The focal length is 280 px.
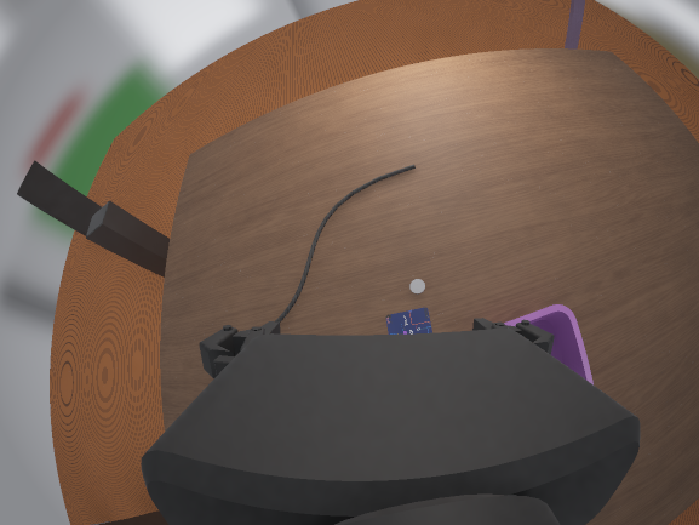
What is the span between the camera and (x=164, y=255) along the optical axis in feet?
3.990

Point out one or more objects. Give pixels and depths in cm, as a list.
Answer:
- coin (417,286): 34.9 cm

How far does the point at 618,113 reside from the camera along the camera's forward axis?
0.341 meters

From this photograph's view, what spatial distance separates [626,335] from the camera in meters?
0.233

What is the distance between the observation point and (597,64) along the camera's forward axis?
40.0 centimetres

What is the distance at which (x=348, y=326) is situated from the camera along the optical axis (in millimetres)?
358

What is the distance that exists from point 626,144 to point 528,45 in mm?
2289

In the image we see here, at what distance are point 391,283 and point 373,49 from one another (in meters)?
2.519

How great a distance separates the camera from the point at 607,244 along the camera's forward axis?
283 millimetres

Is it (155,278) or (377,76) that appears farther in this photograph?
(155,278)

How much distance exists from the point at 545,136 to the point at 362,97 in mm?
374

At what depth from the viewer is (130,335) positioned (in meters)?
1.575

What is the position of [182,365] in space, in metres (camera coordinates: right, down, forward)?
(-0.296, 0.181, 0.414)

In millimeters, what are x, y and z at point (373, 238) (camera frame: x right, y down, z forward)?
(34, -34, 396)

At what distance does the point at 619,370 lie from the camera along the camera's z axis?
222 mm

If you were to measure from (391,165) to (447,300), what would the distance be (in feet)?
0.770

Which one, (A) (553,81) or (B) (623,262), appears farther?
(A) (553,81)

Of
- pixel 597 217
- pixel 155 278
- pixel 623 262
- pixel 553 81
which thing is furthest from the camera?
pixel 155 278
